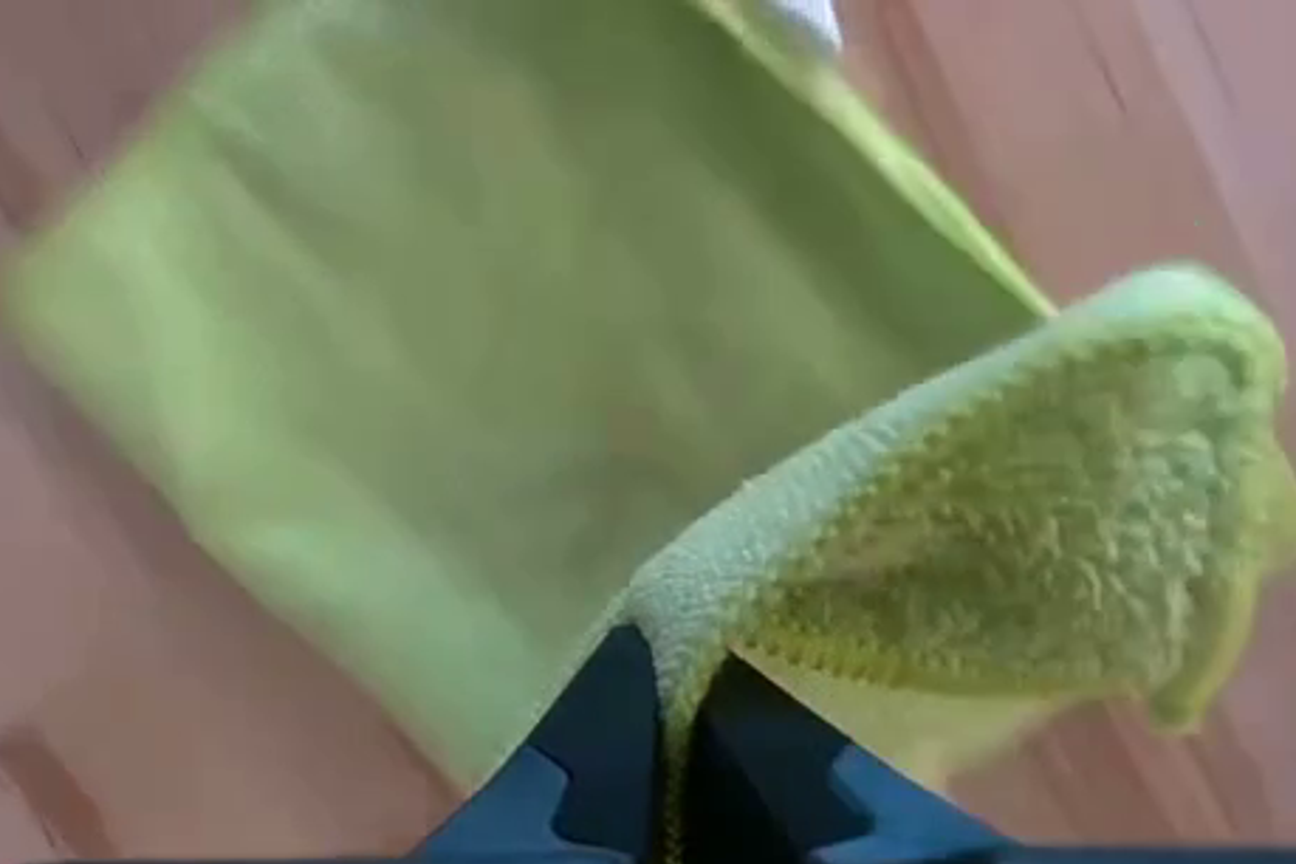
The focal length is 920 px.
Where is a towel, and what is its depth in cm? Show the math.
Location: (557, 351)
Endpoints: (438, 761), (852, 94)
Size in the image = sqrt((852 - 438)^2 + (761 - 94)^2) = 785 px
Physical size ≈ 14.7 cm
Depth = focal length * physical size / size in the image = 920 * 14.7 / 785 = 17.2 cm
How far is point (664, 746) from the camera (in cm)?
8.5
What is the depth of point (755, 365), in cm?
16.5
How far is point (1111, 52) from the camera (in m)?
0.15
